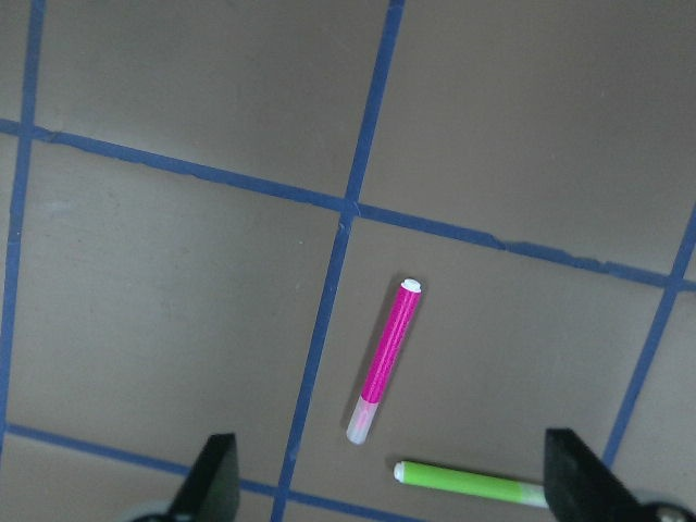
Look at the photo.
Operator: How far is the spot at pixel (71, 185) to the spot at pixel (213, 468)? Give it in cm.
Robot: around 28.3 cm
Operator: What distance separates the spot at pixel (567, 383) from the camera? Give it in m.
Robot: around 0.362 m
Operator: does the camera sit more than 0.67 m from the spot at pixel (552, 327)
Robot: no
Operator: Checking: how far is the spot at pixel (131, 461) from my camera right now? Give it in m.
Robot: around 0.389 m
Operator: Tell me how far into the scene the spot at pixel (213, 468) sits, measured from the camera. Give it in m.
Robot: around 0.126 m
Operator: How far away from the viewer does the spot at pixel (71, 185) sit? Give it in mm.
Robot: around 340 mm
